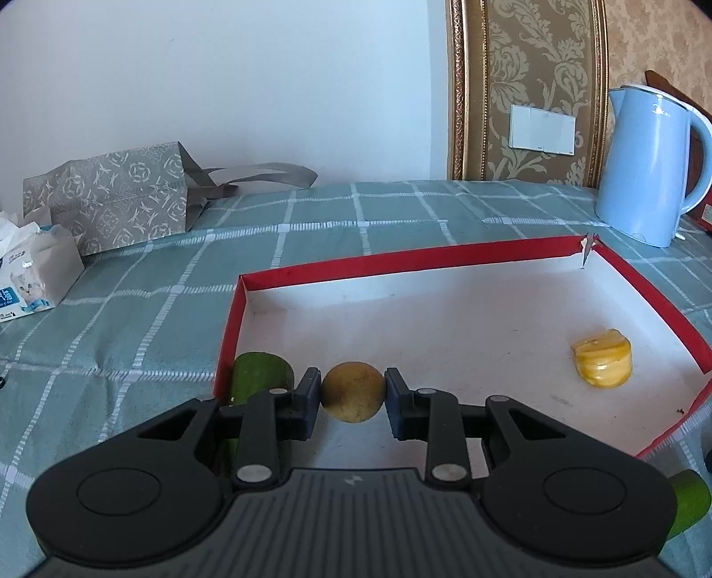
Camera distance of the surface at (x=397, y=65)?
54.6 centimetres

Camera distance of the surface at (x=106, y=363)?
20.2 centimetres

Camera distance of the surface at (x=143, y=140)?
56.3 centimetres

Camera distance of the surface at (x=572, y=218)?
39.4 centimetres

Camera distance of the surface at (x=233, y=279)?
29.3 centimetres

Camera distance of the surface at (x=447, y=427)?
7.9 centimetres

